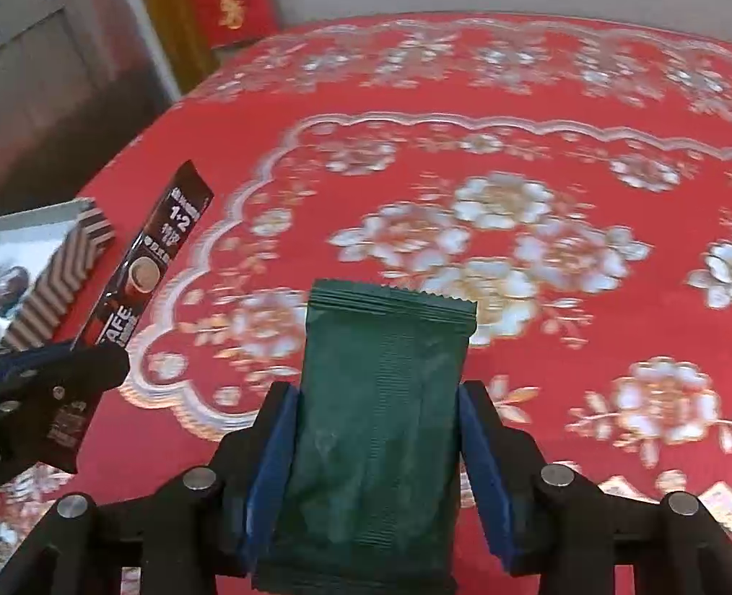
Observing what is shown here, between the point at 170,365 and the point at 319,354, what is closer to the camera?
the point at 319,354

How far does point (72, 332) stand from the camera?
26.0cm

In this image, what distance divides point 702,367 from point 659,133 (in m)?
0.208

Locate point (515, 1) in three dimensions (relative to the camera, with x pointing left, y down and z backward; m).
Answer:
(-0.203, -0.401, -0.484)

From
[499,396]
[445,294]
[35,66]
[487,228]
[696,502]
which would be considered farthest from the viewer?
[35,66]

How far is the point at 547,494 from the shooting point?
0.073 m

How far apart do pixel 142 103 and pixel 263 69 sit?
323 millimetres

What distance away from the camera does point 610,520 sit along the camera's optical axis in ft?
0.208

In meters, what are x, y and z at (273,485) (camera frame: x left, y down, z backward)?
(0.020, 0.042, -0.091)

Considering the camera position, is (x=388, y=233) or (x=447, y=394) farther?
(x=388, y=233)

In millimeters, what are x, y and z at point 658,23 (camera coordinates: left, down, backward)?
(-393, -364, -415)

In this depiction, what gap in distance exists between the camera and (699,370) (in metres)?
0.161

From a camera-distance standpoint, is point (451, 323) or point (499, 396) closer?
point (451, 323)

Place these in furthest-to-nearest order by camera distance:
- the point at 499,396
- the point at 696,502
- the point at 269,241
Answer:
1. the point at 269,241
2. the point at 499,396
3. the point at 696,502

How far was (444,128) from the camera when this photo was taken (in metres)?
0.318

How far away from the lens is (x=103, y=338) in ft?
0.527

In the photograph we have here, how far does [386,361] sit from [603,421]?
107mm

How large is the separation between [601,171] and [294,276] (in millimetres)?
209

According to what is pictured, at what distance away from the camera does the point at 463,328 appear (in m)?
0.132

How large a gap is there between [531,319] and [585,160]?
0.465 ft

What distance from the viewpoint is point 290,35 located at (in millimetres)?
576

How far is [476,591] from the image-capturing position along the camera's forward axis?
133 mm

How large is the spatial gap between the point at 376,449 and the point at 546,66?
1.333ft
